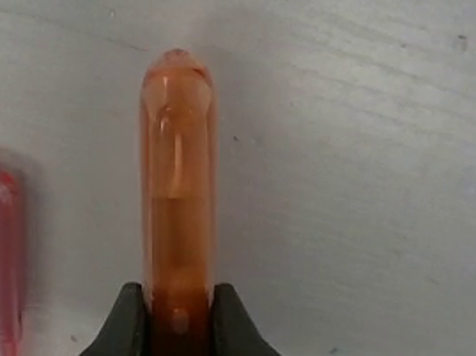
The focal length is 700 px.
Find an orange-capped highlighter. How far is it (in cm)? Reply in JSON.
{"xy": [179, 103], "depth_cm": 11.0}
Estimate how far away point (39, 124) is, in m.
0.139
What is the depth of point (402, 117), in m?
0.137
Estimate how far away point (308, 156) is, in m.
0.141
